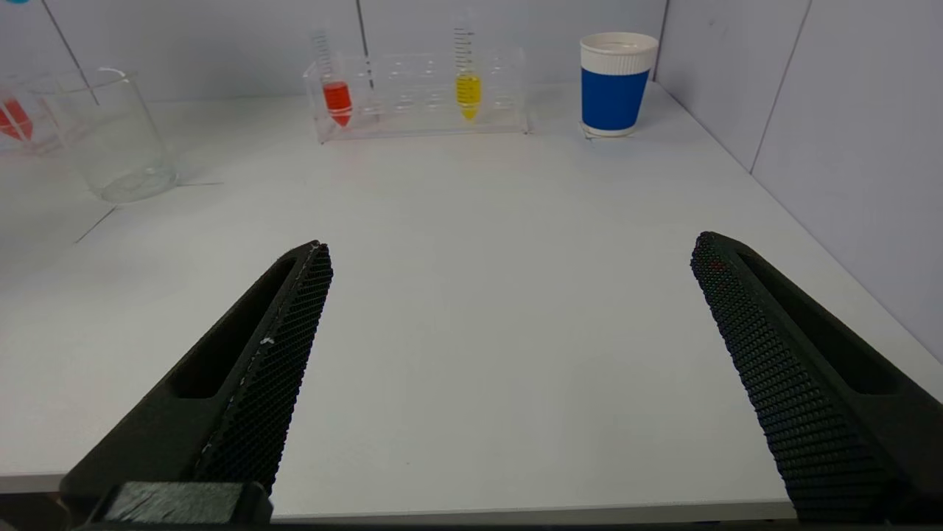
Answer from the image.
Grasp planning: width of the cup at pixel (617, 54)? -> Approx. 6.4 centimeters.
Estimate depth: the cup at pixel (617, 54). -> Approx. 45.8 centimeters.
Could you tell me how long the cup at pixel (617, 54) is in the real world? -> Approx. 10.9 centimeters.
